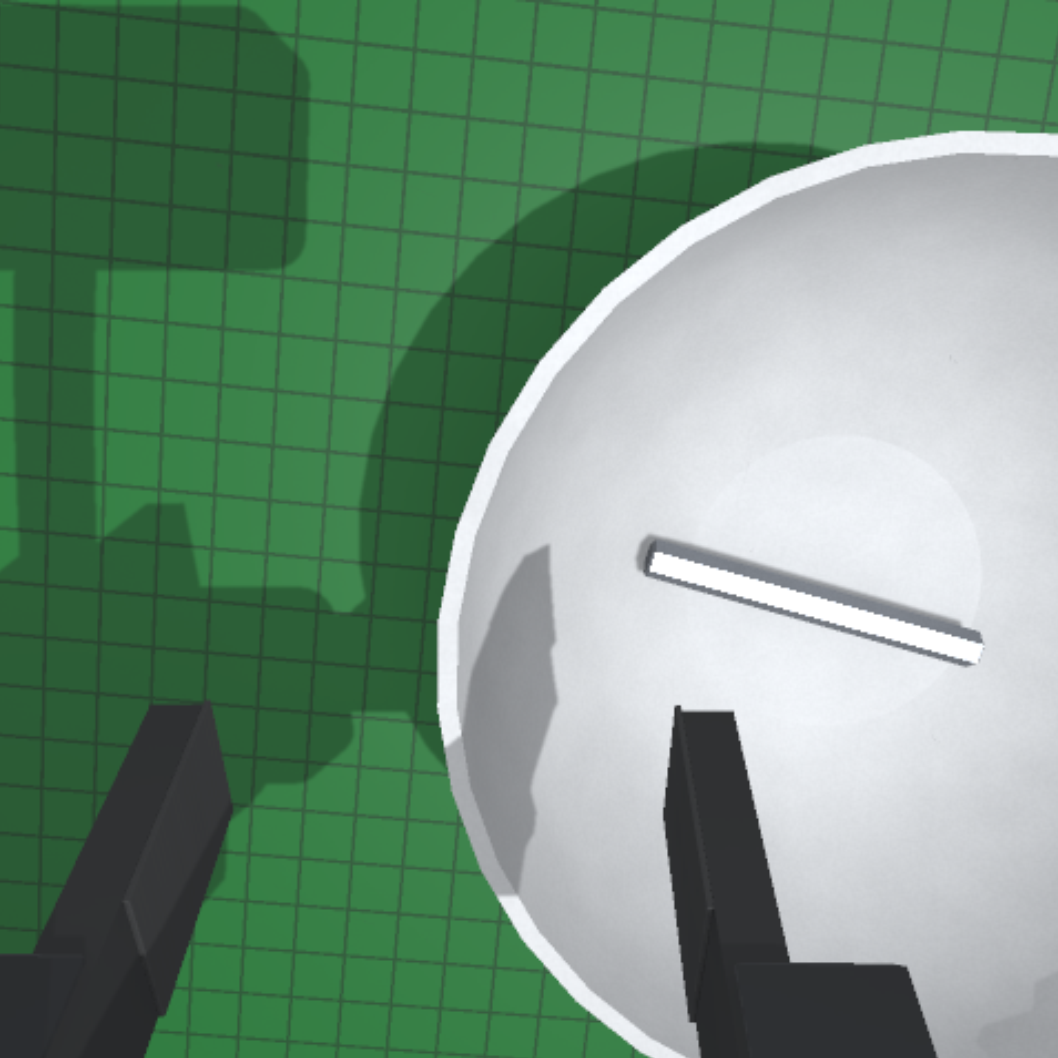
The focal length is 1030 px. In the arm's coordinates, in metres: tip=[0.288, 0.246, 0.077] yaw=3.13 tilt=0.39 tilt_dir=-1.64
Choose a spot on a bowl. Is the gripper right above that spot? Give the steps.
Bowl: at (1021, 489)
Where the gripper would land: (455, 702)
Gap right in the picture: about 0.116 m
Gap up in the picture: about 0.026 m
Picture right, in the arm's axes = (cos(yaw), sin(yaw)) = (cos(3.13), sin(3.13)) = (-1.000, 0.012)
Picture up, in the arm's axes = (-sin(yaw), cos(yaw)) = (-0.012, -1.000)
Move = gap right * picture right + gap up * picture up = 0.116 * (-1.000, 0.012) + 0.026 * (-0.012, -1.000) = (-0.116, -0.025) m
Target = tip + move = (0.288, 0.246) + (-0.116, -0.025) = (0.172, 0.221) m
Distance to move = sqrt((-0.116)^2 + (-0.025)^2) = 0.119 m
Lined up (within 0.02 m)? 0.119 >= 0.02, so no
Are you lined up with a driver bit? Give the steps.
Driver bit: at (812, 604)
Where the gripper would land: (455, 702)
Gap right in the picture: about 0.071 m
Gap up in the picture: about 0.003 m
Picture right, in the arm's axes = (cos(yaw), sin(yaw)) = (cos(3.13), sin(3.13)) = (-1.000, 0.012)
Picture up, in the arm's axes = (-sin(yaw), cos(yaw)) = (-0.012, -1.000)
Move = gap right * picture right + gap up * picture up = 0.071 * (-1.000, 0.012) + 0.003 * (-0.012, -1.000) = (-0.071, -0.002) m
Target = tip + move = (0.288, 0.246) + (-0.071, -0.002) = (0.217, 0.244) m
Distance to move = sqrt((-0.071)^2 + (-0.002)^2) = 0.071 m
Lined up (within 0.02 m)? 0.071 >= 0.02, so no
